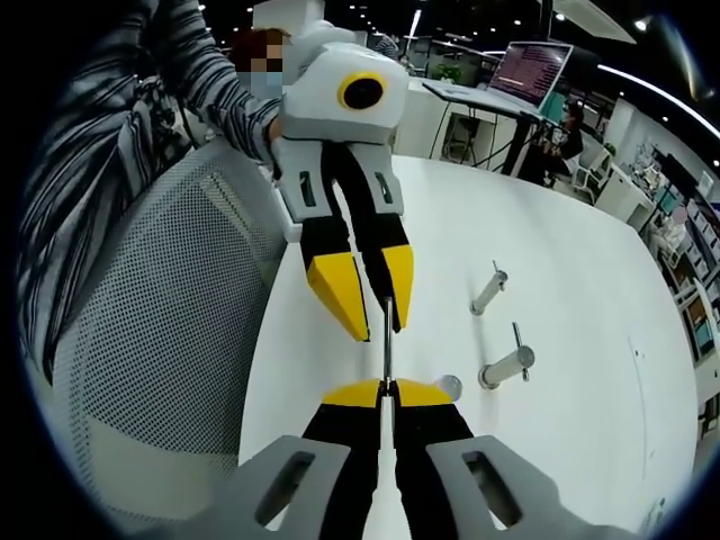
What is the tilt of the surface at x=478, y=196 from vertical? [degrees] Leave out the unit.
90
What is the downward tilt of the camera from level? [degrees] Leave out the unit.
51
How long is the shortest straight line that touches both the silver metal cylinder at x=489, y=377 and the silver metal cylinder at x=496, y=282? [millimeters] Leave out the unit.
62
